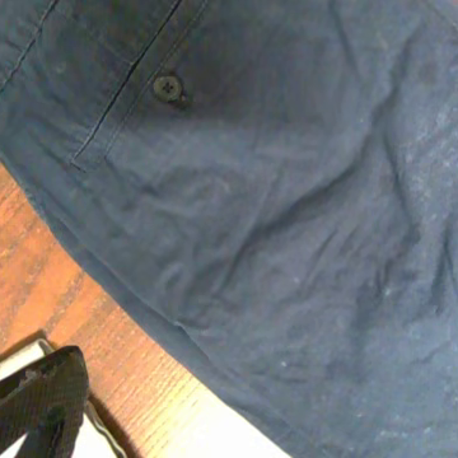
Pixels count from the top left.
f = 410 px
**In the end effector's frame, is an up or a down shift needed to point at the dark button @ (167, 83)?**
Up.

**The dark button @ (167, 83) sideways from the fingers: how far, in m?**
0.070 m left.

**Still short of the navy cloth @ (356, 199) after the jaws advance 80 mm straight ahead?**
Yes.

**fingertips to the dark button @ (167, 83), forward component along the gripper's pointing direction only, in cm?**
17.7 cm.

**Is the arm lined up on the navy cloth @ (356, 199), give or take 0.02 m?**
No.

